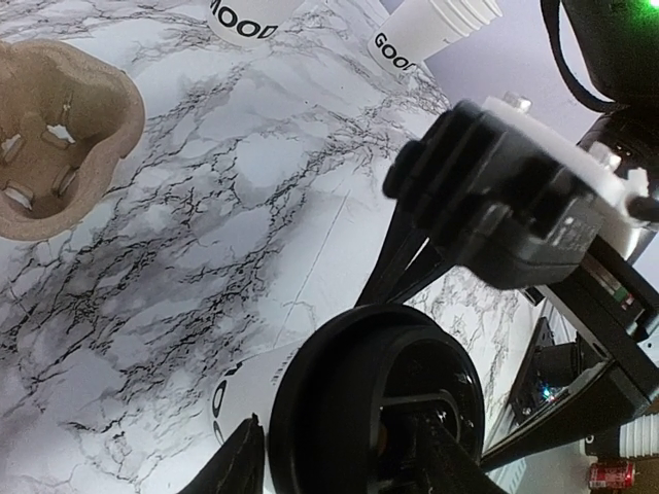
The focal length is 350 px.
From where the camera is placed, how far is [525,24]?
429 millimetres

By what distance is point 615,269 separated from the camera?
0.094 meters

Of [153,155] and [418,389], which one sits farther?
[153,155]

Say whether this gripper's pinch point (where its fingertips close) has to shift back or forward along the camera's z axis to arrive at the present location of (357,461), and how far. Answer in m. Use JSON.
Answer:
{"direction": "back", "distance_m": 0.021}

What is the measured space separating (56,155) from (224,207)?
4.40 inches

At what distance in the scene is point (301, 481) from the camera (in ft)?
0.247

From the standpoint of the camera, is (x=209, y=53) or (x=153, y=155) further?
(x=209, y=53)

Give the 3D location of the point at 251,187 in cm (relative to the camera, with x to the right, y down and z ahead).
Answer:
(-5.7, -4.5, 22.8)

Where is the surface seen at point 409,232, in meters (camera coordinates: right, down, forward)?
(0.031, -0.009, 0.146)

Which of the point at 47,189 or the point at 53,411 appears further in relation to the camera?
the point at 47,189

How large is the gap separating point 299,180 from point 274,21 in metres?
0.140

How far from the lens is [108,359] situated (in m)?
0.143

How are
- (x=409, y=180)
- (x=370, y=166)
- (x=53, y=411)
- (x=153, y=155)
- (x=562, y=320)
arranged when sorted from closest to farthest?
(x=409, y=180) → (x=53, y=411) → (x=153, y=155) → (x=370, y=166) → (x=562, y=320)

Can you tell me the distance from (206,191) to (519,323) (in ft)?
1.390

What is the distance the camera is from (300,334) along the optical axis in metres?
0.219

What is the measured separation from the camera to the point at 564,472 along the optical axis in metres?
0.448

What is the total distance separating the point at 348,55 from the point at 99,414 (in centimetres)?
40.8

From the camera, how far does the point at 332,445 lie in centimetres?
7.6

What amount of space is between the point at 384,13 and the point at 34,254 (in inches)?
22.98

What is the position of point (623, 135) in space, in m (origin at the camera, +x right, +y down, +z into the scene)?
(0.121, -0.050, 0.106)

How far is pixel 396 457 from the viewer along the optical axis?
0.091 metres

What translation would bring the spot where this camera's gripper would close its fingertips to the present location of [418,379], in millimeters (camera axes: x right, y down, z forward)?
(27, -10, 19)

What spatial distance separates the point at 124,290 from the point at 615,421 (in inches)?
8.65

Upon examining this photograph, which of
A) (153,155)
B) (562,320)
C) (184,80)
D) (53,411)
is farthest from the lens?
(562,320)

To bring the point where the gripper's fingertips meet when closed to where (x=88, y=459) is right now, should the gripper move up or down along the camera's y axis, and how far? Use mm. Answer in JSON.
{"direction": "down", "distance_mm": 47}

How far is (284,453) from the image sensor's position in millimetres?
77

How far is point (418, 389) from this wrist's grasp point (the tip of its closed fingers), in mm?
33
